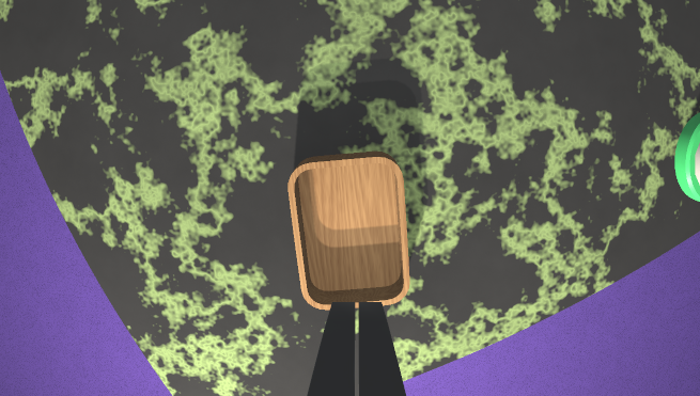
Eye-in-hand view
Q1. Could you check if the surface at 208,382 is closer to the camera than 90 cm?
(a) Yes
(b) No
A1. a

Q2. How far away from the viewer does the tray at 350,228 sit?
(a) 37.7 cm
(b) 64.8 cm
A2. a

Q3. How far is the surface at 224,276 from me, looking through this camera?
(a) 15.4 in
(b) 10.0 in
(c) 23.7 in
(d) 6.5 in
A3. a

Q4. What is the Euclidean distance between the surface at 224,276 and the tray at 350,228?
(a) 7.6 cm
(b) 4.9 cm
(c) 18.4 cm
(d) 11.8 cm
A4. d

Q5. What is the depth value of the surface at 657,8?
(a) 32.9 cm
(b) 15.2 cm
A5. a

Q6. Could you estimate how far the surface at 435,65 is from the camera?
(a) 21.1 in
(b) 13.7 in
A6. b

